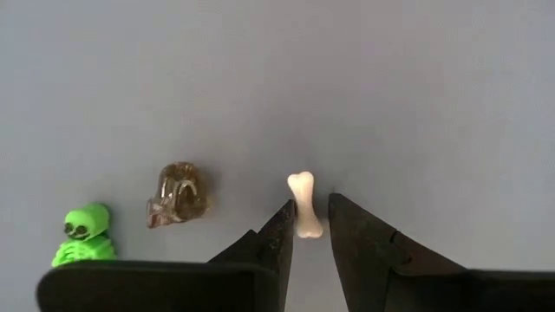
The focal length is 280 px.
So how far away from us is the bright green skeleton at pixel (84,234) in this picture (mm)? The bright green skeleton at pixel (84,234) sits about 100 millimeters away.
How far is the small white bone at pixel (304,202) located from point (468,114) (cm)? Around 7.0 centimeters, point to point.
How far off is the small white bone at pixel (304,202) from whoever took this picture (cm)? I'd estimate 10.5 centimeters.
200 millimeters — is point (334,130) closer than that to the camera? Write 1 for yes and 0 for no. 1
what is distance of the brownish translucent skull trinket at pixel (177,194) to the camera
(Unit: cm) About 9.7 centimeters.
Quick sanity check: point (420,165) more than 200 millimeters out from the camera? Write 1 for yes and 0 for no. 0
